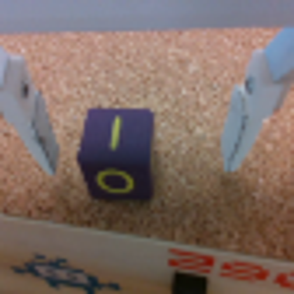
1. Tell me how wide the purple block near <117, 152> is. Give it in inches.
1.3 in
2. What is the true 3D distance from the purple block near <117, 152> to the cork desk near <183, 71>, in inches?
4.3 in
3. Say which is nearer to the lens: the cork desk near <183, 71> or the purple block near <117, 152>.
the purple block
